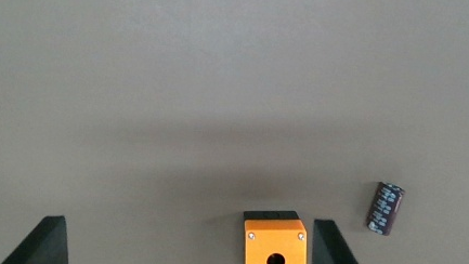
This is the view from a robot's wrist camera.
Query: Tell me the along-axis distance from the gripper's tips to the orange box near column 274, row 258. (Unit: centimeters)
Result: 32.2 cm
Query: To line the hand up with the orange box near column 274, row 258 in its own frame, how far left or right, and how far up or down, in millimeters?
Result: 78 mm right, then 199 mm down
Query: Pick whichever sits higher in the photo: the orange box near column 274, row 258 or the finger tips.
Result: the finger tips
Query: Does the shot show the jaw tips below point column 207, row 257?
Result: no
